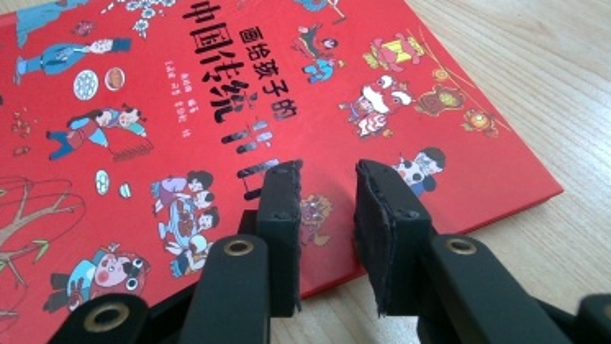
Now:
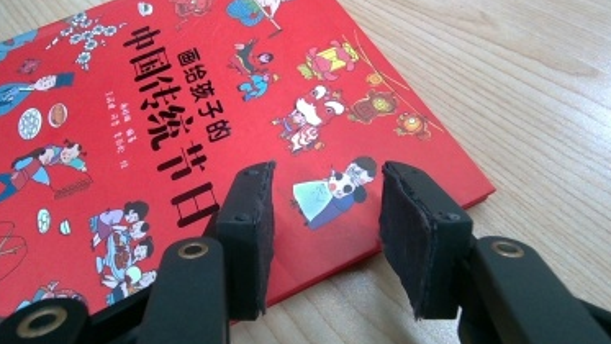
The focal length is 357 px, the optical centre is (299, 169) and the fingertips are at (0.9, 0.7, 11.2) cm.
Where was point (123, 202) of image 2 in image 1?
[186, 170]
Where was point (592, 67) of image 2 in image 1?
out of view
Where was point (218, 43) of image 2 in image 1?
[281, 24]
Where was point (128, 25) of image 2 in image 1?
out of view
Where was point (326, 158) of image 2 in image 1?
[395, 145]
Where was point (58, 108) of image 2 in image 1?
[115, 72]
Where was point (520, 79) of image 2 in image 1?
[578, 89]
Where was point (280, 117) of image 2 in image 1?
[347, 102]
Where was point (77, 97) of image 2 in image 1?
[135, 63]
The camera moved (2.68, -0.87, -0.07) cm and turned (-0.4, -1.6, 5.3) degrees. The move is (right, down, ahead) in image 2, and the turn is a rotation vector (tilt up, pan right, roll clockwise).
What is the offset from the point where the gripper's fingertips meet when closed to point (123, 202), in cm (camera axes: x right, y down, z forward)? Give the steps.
In image 1: (186, 170)
Lens distortion: small
With the camera's turn undone = (186, 170) rotated by (0.4, 1.6, -5.3) degrees = (197, 177)
Disparity in x = 197 - 123 = 74 px
Pixels from centre = 197 - 299 = -102 px
Depth = (focal length * move right - pixels from centre * move ahead) / disparity = (357 * 2.68 - (-102) * (-0.07)) / 74 = (956.76 - 7.14) / 74 = 949.62 / 74 = 12.8 cm
Right of the camera = (x - centre x) * depth / focal length = (123 - 299) * 12.8 / 357 = -6.3 cm
Down from the camera = (y - centre y) * depth / focal length = (202 - 169) * 12.8 / 357 = 1.2 cm
Offset = (right, down, depth) - fingertips = (-6.3, 1.2, 12.8) - (0.9, 0.7, 11.2) = (-7.2, 0.5, 1.6) cm
If I closed now, would that point be between the fingertips? no
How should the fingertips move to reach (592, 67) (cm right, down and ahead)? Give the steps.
In image 1: out of view, so can't triangulate
Estimated depth: about 14.5 cm
Right of the camera = (x - centre x) * depth / focal length = (592 - 299) * 14.5 / 357 = 11.9 cm
Down from the camera = (y - centre y) * depth / focal length = (67 - 169) * 14.5 / 357 = -4.1 cm
Offset = (right, down, depth) - fingertips = (11.9, -4.1, 14.5) - (0.9, 0.7, 11.2) = (11.0, -4.8, 3.3) cm
If I closed now, would that point be between the fingertips? no
